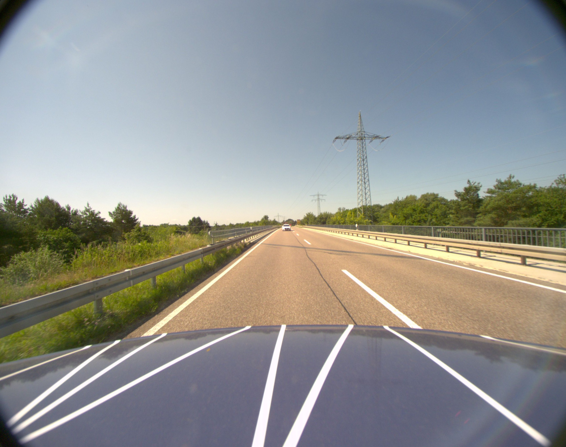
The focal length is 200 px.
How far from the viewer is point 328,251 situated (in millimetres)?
11338

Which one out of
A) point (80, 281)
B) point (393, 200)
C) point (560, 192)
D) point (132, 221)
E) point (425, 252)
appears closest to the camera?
point (80, 281)

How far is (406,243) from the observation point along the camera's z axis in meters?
12.9

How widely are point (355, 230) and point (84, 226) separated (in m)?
49.4

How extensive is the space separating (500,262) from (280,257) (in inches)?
323

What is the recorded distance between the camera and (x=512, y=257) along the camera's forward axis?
18.9ft

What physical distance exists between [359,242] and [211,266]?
40.2 feet

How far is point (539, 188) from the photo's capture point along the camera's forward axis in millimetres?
22735

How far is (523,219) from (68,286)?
121 ft

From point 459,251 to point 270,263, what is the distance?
8576 millimetres

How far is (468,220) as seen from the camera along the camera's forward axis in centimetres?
3368

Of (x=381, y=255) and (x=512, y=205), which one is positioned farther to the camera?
(x=512, y=205)

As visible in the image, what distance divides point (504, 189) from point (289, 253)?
99.8ft

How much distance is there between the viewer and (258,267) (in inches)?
306

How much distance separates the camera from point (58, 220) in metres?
37.8

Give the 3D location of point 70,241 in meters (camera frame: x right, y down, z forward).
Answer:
(-33.02, 2.43, 30.77)

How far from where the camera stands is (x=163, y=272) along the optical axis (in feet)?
16.1

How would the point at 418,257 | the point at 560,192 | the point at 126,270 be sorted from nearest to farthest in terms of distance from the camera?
1. the point at 126,270
2. the point at 418,257
3. the point at 560,192

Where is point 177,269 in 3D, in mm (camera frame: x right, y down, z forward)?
(-2894, 1187, 5399)

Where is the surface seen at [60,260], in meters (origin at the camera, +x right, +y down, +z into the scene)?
(-10.73, 1.67, 9.52)

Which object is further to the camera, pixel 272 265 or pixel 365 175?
pixel 365 175

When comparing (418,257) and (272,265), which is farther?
(418,257)

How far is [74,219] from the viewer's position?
123 ft
